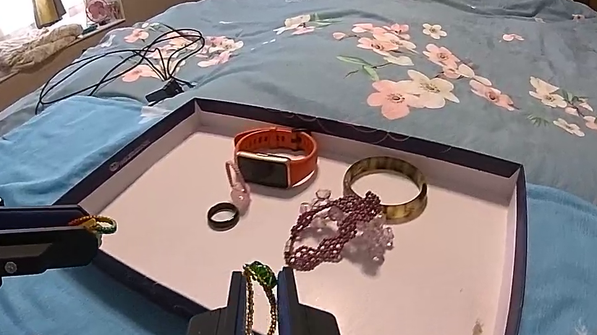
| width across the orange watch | 6 centimetres |
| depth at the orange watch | 28 centimetres |
